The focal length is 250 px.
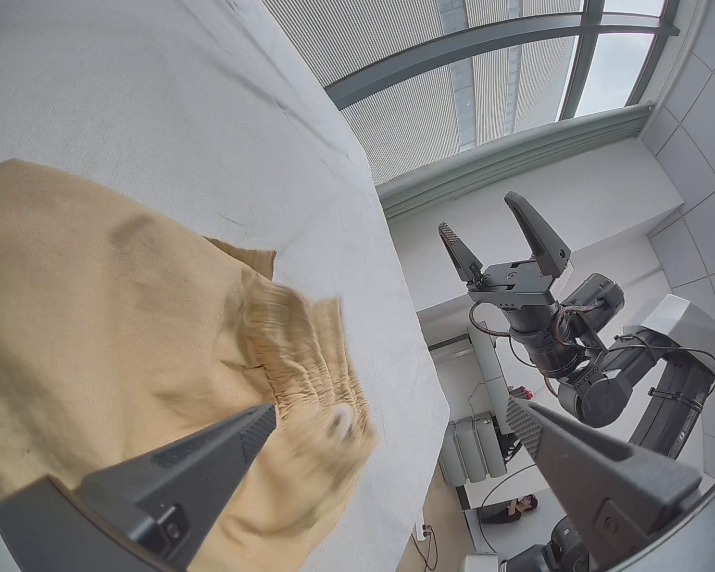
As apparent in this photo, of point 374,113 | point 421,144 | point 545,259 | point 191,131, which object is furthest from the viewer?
point 421,144

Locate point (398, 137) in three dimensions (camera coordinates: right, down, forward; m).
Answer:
(0.229, -0.893, 1.341)

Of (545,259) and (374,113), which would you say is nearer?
(545,259)

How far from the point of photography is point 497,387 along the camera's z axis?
1874 millimetres

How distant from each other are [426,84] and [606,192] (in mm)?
1710

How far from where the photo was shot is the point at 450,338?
2242 mm

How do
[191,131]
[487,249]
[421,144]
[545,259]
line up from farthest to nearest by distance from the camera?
1. [487,249]
2. [421,144]
3. [191,131]
4. [545,259]

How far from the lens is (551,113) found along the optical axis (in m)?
1.220

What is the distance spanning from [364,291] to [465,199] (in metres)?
1.671

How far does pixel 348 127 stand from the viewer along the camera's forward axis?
3.887 ft

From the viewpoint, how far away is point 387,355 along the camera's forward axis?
1.598 feet

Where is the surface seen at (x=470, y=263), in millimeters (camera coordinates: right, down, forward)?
(113, -23, 234)

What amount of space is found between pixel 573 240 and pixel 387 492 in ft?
6.763

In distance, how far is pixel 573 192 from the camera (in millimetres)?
1458

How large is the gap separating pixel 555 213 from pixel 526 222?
1.993 m

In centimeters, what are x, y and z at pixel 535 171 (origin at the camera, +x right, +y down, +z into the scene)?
(141.1, -93.1, 158.7)

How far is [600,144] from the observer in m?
1.338

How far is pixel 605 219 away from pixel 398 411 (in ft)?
7.212

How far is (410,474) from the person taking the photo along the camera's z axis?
0.371 meters

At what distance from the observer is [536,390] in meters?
1.898

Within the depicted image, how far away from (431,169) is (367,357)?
5.037 feet

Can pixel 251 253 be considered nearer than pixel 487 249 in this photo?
Yes

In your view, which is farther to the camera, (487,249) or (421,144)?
(487,249)
